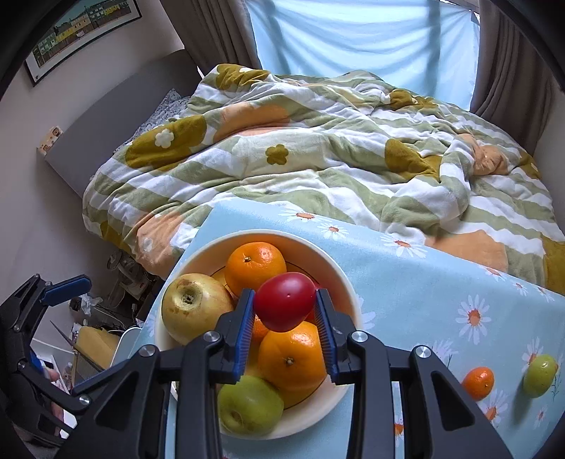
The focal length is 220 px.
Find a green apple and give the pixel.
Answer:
(539,375)

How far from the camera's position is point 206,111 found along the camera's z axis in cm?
73.8

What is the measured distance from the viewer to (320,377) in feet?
0.45

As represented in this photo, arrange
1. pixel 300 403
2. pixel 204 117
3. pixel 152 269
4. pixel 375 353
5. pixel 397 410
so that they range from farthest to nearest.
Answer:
pixel 204 117, pixel 152 269, pixel 300 403, pixel 397 410, pixel 375 353

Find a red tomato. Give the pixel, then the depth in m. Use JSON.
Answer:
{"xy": [284, 301], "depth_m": 0.106}

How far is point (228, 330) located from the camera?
0.08 metres

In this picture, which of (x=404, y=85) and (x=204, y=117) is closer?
(x=204, y=117)

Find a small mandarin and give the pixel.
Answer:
[477, 382]

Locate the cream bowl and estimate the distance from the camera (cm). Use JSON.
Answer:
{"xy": [198, 260], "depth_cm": 22.2}

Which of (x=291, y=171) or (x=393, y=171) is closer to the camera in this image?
(x=393, y=171)

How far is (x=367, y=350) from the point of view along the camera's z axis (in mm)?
69

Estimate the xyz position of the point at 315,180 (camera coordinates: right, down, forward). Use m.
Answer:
(0.082, -0.151, 0.522)

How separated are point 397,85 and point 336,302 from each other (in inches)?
52.47

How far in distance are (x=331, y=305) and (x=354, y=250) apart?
0.14 meters

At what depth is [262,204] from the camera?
0.32 meters

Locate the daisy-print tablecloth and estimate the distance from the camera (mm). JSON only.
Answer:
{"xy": [424, 282], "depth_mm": 191}

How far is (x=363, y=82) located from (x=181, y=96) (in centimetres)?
103.7

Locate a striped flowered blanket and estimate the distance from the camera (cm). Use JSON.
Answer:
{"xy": [318, 148], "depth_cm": 54.7}

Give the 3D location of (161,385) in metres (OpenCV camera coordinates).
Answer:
(-0.048, 0.057, 0.062)

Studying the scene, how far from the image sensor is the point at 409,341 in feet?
0.55

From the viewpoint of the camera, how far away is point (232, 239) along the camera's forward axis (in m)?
0.22

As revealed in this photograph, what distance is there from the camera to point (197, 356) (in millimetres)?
66

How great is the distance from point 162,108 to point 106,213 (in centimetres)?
66.9
